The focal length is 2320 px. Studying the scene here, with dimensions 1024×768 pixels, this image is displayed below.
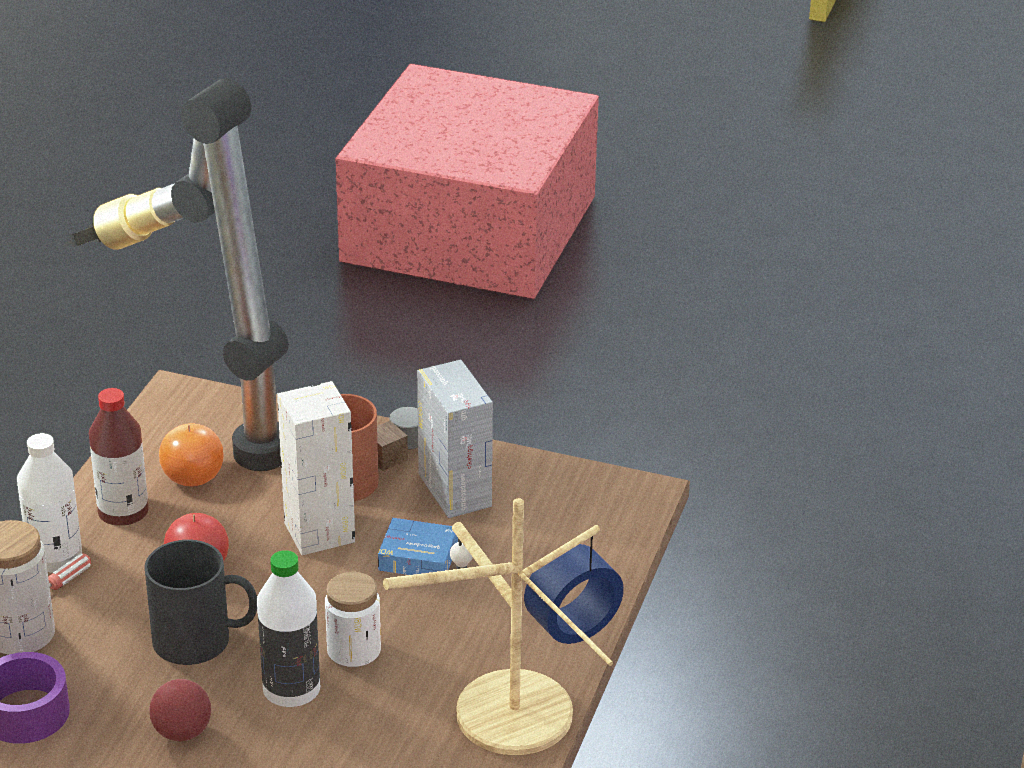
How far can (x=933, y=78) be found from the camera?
522.3 centimetres

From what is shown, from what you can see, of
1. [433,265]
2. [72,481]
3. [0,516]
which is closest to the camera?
[72,481]

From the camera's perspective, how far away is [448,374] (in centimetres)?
284.7

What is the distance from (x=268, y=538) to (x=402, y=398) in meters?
1.368

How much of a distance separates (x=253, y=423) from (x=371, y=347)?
1.412m

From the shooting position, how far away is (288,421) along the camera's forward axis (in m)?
2.725

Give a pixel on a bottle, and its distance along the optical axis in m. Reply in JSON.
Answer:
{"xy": [118, 462], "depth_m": 2.800}

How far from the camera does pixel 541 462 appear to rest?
2.972 meters

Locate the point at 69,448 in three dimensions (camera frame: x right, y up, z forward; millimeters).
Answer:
(-775, -113, 4060)

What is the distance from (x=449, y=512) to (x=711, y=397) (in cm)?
141.6

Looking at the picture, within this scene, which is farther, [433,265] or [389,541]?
[433,265]

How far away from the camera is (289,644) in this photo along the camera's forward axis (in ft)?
8.348

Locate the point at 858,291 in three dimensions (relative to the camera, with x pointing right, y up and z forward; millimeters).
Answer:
(673, 180, 4503)

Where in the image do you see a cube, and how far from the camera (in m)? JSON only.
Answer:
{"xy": [391, 446], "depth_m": 2.940}

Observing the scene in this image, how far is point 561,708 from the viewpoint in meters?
2.582

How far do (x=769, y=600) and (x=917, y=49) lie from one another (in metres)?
2.008

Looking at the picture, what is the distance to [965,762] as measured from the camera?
3459 mm

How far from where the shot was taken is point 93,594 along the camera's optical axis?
2750 millimetres

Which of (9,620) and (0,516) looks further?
(0,516)
